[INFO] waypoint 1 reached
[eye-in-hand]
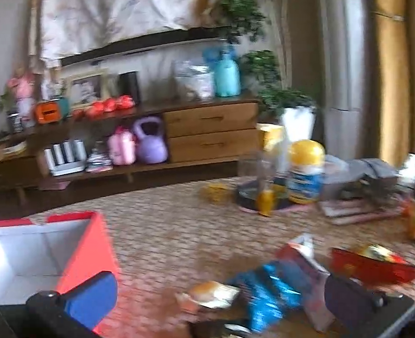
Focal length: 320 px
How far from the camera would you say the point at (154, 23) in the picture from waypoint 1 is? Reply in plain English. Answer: Roughly 1643 mm.
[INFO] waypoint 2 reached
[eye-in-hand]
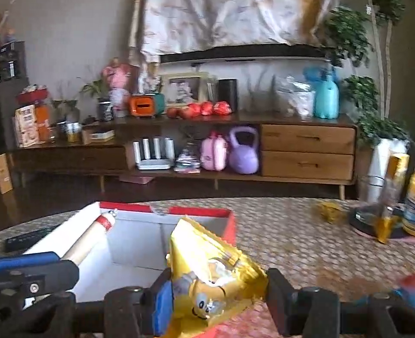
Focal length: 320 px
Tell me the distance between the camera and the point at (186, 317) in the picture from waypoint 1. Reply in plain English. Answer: Roughly 344 mm from the viewpoint.
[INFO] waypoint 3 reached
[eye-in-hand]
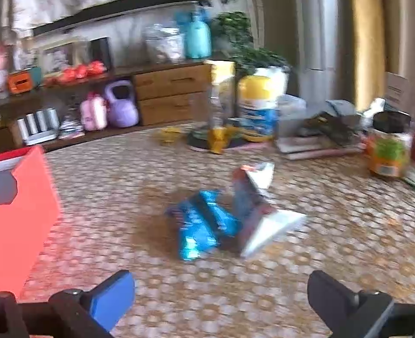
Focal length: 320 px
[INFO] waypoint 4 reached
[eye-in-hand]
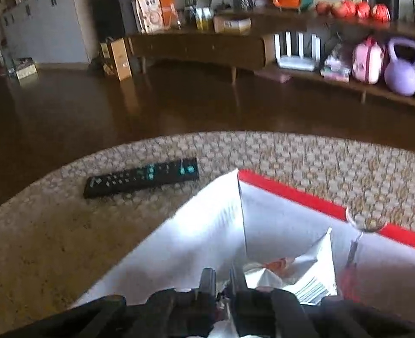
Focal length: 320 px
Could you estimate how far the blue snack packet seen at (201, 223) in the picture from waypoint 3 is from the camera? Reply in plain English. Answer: Around 315 mm.
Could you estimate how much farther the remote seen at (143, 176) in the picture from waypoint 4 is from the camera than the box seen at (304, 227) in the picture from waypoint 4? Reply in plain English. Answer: It's 186 mm farther away.
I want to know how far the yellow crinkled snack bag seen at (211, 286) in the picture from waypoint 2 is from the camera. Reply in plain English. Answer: Approximately 128 mm.
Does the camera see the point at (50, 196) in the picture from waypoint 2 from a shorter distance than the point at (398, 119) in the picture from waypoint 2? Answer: No
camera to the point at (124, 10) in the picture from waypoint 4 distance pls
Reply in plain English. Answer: The point at (124, 10) in the picture from waypoint 4 sits about 2090 mm away.
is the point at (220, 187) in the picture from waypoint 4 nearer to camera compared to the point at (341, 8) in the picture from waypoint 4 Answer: Yes
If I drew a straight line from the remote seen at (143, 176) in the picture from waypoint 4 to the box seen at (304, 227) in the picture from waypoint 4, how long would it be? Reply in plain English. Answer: About 245 mm, straight-line.
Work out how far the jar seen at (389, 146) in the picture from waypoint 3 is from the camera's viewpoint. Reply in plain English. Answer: Approximately 370 mm.
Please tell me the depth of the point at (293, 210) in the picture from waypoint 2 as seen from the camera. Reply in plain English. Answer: I'd say 616 mm.
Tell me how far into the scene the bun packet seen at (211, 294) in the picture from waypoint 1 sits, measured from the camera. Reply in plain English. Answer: 335 mm from the camera.
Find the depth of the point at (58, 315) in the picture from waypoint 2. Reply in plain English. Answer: The camera is 68 mm from the point at (58, 315) in the picture from waypoint 2.
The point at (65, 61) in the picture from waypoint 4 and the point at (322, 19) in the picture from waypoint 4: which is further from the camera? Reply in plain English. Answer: The point at (65, 61) in the picture from waypoint 4 is further.
